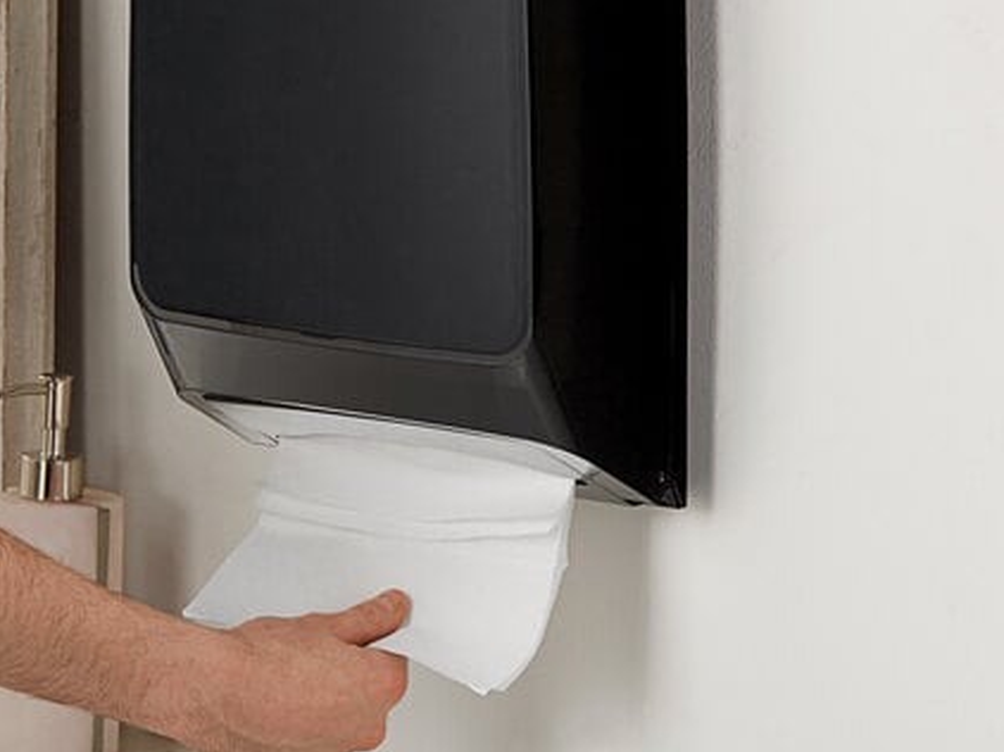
How much distance separates the camera from the white paper towel seen at (405, 546)? A rough figure will do. -> Maybe 192 cm.
